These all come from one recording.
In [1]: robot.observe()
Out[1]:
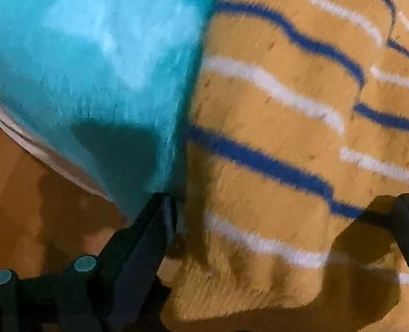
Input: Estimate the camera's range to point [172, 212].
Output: 10.8 cm
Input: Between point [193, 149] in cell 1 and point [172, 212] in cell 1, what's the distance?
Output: 2.6 cm
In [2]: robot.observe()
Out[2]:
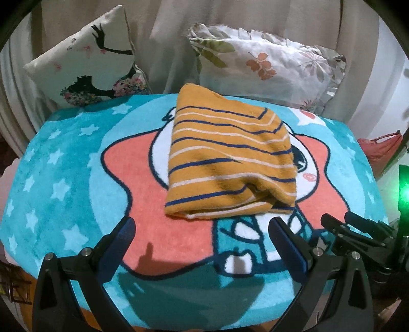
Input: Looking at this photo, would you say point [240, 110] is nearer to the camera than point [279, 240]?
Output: no
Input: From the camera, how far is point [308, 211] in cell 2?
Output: 22.3 cm
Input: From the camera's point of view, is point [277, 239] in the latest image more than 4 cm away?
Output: yes
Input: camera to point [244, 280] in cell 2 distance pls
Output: 16.2 cm
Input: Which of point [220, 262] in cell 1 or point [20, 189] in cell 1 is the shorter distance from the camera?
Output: point [220, 262] in cell 1
